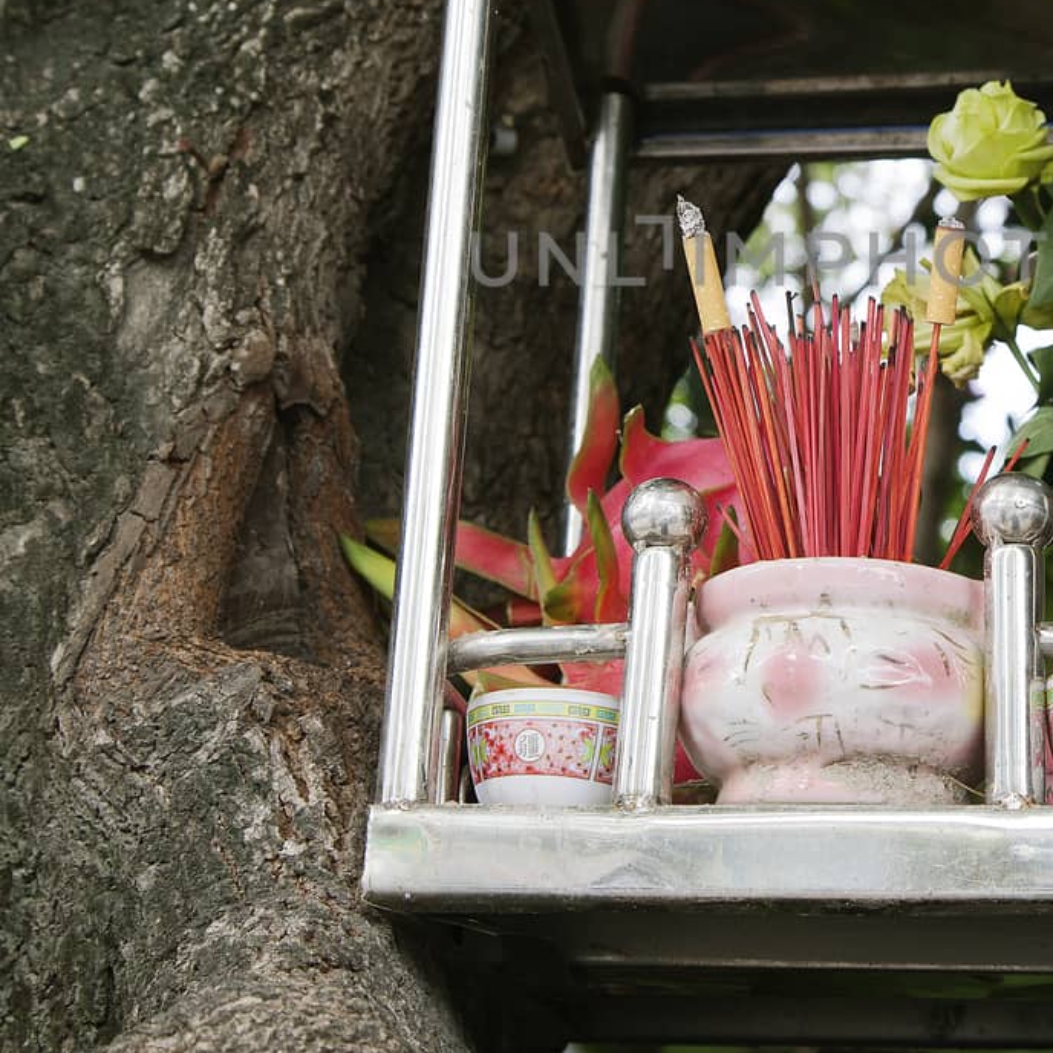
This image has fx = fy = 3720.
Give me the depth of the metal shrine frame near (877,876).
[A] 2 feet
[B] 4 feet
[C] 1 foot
B
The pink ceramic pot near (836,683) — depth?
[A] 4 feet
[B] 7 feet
A
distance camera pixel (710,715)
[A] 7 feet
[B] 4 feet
B
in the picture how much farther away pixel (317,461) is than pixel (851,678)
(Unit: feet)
1 foot
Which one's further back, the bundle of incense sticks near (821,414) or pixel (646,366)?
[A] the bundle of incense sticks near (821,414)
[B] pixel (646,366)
B
